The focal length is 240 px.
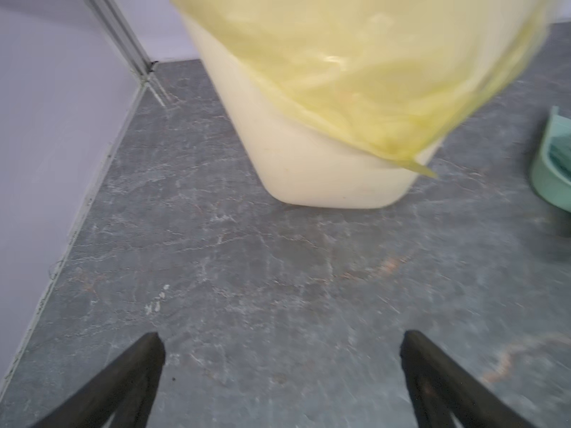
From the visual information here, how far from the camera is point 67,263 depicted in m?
0.316

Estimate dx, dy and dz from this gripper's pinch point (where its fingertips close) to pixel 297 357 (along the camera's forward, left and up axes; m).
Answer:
(0.144, -0.016, -0.081)

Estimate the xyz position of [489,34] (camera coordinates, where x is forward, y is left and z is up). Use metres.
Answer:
(0.107, -0.088, 0.073)

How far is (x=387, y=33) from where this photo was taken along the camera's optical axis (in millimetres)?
101

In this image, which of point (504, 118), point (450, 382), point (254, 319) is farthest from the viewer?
point (504, 118)

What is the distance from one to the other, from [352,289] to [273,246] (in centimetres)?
9.7

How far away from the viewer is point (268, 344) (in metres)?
0.247

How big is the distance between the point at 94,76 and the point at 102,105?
0.046 meters

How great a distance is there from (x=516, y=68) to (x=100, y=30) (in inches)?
23.74

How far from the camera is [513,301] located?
236mm

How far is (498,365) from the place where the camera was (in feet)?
0.714

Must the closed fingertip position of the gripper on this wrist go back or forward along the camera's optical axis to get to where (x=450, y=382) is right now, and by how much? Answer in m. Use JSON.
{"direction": "back", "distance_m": 0.022}

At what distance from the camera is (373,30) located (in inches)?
3.97

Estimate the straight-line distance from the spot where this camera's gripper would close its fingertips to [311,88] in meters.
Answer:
0.121

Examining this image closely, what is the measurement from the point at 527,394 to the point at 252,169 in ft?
1.118

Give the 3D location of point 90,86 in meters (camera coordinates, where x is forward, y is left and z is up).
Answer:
(0.415, 0.350, 0.213)

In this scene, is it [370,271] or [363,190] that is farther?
[370,271]

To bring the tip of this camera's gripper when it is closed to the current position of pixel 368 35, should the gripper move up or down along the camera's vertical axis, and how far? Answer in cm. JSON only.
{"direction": "up", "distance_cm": 12.0}

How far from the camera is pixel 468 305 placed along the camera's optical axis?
9.40 inches

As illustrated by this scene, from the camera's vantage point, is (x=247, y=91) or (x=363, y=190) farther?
(x=363, y=190)

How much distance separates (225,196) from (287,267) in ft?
0.413

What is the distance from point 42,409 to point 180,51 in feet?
1.825

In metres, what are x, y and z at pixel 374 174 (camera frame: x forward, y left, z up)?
(0.207, -0.074, 0.031)

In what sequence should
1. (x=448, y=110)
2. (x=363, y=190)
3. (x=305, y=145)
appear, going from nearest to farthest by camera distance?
(x=448, y=110), (x=305, y=145), (x=363, y=190)

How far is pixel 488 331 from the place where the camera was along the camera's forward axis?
0.229m

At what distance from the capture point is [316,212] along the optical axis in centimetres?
29.7

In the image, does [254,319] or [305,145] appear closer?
[305,145]
